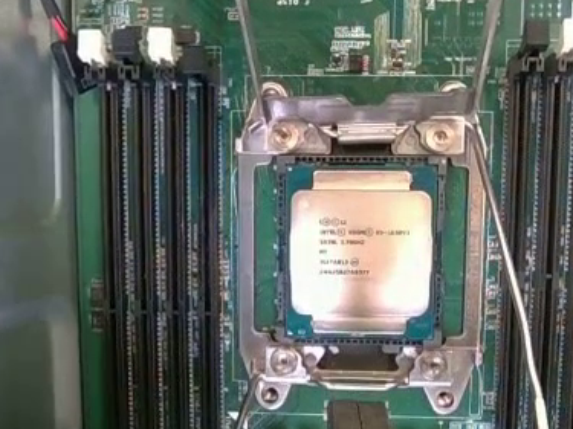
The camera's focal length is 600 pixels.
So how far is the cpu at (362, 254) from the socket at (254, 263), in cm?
3.5
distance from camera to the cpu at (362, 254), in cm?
18.2
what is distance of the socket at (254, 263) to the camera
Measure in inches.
7.6
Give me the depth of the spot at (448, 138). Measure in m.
0.180
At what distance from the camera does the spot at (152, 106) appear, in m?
0.191
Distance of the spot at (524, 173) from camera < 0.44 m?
Yes
